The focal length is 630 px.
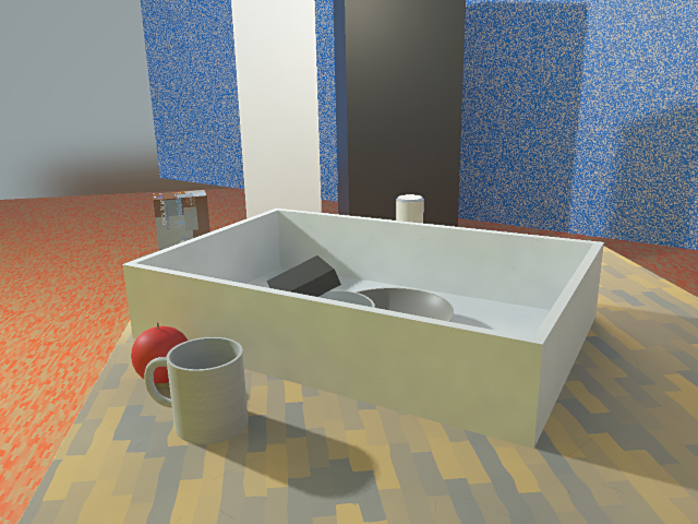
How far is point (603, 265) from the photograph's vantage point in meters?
1.24

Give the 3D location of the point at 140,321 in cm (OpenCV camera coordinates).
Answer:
(-31.6, 9.0, 92.7)

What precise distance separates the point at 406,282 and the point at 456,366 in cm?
45.4

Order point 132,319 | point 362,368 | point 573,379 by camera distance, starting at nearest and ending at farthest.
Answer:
point 362,368, point 573,379, point 132,319

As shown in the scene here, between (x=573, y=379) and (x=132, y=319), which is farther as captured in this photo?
(x=132, y=319)

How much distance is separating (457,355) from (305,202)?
70.66 inches

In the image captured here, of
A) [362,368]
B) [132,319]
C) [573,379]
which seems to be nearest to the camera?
[362,368]

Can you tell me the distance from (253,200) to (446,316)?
1.58m

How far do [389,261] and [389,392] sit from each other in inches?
16.86

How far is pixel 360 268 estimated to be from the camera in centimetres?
117.4

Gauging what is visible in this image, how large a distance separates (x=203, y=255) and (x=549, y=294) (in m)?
0.57

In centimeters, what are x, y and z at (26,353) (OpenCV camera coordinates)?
(-126.8, 35.8, 238.3)

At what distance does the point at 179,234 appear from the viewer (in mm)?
1176

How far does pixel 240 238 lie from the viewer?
1134mm

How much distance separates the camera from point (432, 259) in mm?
1098

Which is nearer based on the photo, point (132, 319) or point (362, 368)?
point (362, 368)

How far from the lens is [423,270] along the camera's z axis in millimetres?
1112

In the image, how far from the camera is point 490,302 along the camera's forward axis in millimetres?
1058

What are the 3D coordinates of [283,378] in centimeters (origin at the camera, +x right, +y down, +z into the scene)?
(-8.7, 15.2, 81.7)

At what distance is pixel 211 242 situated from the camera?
1063 mm

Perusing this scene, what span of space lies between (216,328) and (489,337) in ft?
1.24

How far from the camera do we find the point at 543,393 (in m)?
0.68
